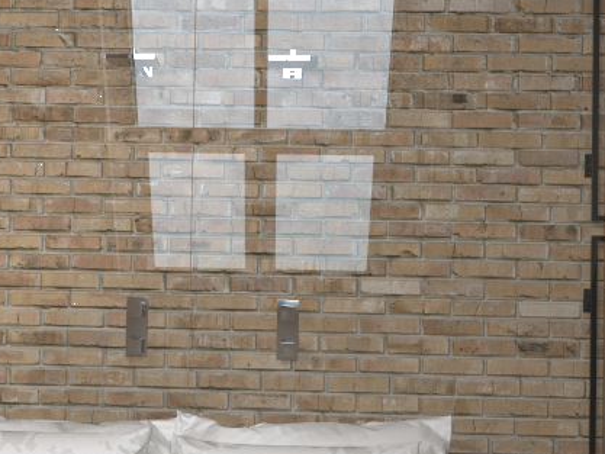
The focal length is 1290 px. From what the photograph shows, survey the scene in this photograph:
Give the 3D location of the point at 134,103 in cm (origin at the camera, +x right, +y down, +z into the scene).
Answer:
(-57, -41, 430)

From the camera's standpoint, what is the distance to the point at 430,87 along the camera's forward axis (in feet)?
14.2

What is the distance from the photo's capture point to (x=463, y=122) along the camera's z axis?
14.1 ft

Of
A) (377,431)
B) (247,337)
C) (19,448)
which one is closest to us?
(19,448)

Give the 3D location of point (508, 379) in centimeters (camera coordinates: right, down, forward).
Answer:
(67, 50, 427)

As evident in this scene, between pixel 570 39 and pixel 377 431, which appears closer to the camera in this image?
pixel 377 431

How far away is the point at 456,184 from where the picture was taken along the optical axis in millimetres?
4300

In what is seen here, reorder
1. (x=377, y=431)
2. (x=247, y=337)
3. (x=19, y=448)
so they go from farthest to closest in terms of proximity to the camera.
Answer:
(x=247, y=337) > (x=377, y=431) > (x=19, y=448)

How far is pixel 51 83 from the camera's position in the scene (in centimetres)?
430

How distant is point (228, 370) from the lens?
426cm

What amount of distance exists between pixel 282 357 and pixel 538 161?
106 cm

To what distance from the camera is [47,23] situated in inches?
170

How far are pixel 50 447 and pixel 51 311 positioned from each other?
665 mm

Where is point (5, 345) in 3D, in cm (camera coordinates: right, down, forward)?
(-100, 40, 425)

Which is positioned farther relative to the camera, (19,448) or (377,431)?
(377,431)

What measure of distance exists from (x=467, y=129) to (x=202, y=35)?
94cm

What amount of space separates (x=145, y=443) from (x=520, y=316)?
1.32m

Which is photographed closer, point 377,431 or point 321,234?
point 377,431

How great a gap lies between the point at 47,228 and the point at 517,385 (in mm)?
1639

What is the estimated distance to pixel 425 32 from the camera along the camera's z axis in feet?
14.2

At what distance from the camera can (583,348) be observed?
4280mm

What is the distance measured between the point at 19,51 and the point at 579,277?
2.01 meters

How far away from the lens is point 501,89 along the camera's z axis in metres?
4.32
